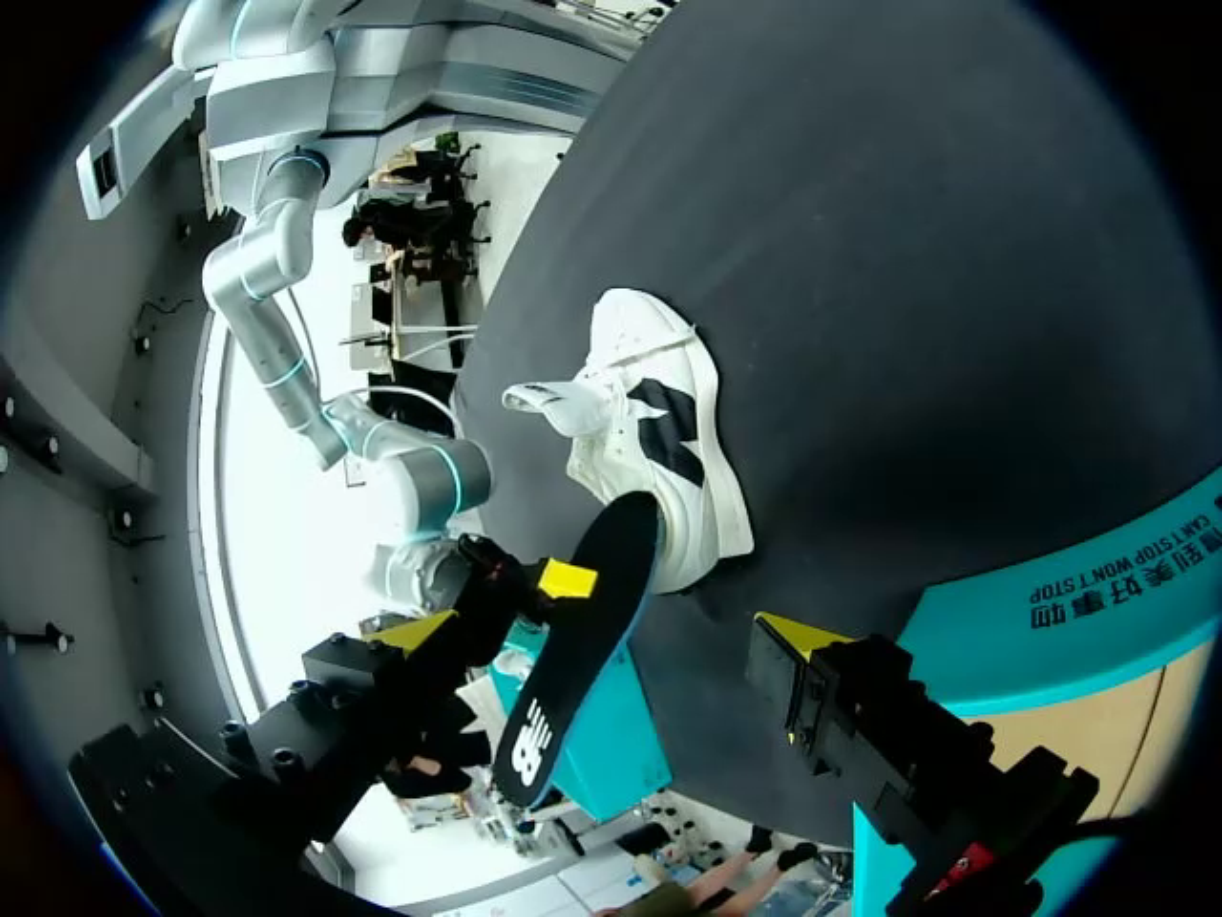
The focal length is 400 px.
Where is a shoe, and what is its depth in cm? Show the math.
Location: (638, 409)
Edge pixels: (592, 492), (716, 391)
Apparent size = sqrt((716 - 592)**2 + (492 - 391)**2) = 160 px
Real size ~ 13.8 cm
Distance = focal length * real size / apparent size = 400 * 13.8 / 160 = 34.5 cm
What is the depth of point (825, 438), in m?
0.265
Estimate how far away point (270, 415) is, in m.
2.510
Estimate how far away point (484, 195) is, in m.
2.881
